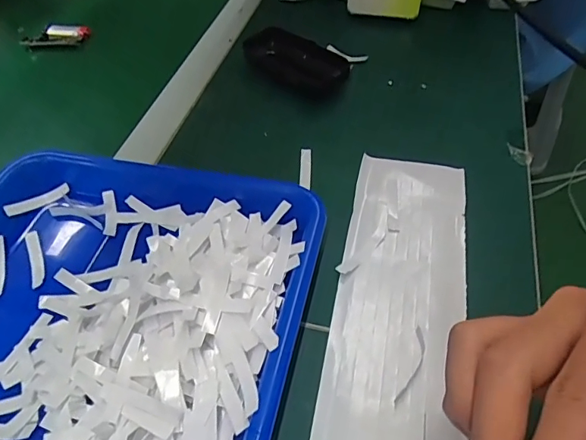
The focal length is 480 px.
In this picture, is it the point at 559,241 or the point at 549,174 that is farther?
the point at 549,174

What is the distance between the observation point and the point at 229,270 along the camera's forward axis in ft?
0.96

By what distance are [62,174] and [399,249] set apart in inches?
10.25

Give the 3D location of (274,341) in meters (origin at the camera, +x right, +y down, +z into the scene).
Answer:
(-0.010, 0.065, 0.254)

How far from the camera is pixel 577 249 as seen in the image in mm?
1279

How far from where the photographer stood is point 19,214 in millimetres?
354

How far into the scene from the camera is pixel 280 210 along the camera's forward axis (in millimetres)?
324

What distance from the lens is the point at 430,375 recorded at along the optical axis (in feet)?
0.88

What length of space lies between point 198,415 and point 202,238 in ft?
0.36

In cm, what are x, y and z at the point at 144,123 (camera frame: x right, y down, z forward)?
(-18.2, -11.8, 57.9)

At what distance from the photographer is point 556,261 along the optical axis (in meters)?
1.27

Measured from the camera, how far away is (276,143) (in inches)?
18.38

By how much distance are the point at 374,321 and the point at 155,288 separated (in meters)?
0.13

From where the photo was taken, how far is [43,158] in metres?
0.36

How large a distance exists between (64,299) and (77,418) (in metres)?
0.08

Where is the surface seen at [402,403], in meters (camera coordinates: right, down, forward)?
(0.060, 0.100, 0.260)

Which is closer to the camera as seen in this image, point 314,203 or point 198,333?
point 198,333

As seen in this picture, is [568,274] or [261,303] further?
[568,274]

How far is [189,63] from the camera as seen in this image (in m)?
0.55

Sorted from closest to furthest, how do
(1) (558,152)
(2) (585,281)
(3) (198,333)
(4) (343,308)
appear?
(3) (198,333) → (4) (343,308) → (2) (585,281) → (1) (558,152)

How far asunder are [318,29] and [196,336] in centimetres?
43.6

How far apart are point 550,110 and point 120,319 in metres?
1.34

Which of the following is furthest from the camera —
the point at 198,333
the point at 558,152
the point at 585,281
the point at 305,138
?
the point at 558,152
